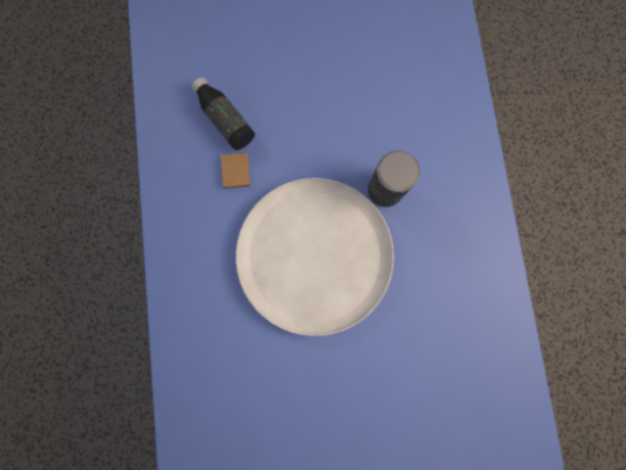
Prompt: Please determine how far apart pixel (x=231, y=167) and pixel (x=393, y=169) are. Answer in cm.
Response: 30 centimetres

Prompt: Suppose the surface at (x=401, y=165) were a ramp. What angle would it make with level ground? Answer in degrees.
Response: 0 deg

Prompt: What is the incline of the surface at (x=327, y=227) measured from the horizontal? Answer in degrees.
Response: 0 deg

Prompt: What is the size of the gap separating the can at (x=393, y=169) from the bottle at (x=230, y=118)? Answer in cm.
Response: 22 centimetres

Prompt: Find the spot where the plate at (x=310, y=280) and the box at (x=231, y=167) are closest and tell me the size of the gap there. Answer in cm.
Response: 4 centimetres

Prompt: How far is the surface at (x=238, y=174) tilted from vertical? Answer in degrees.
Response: 90 deg

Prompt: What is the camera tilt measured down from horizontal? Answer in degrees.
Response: 82 deg

